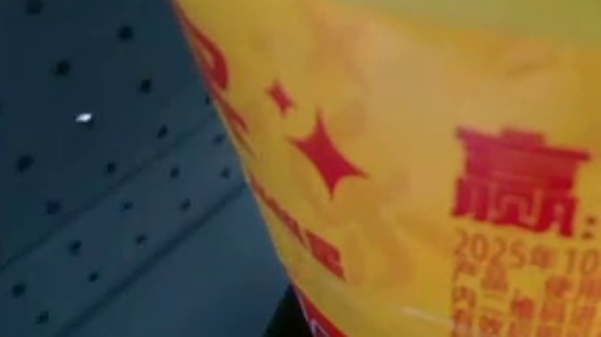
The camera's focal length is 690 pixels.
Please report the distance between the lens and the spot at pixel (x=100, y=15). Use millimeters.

250mm

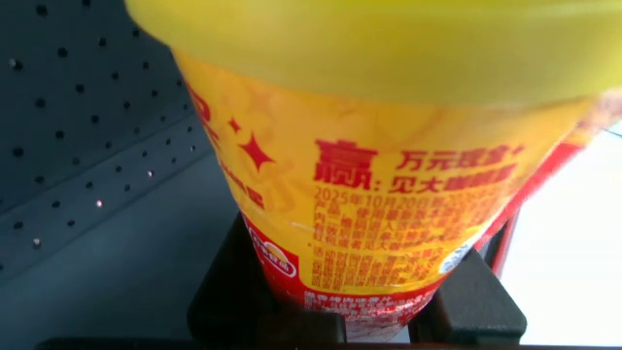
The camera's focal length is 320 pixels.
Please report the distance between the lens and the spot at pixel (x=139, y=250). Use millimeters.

276mm

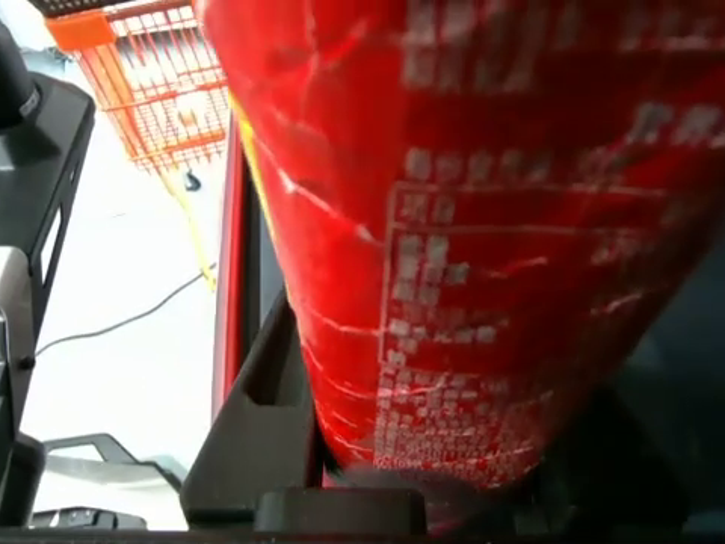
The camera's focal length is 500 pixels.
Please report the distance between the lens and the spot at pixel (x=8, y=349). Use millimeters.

328mm

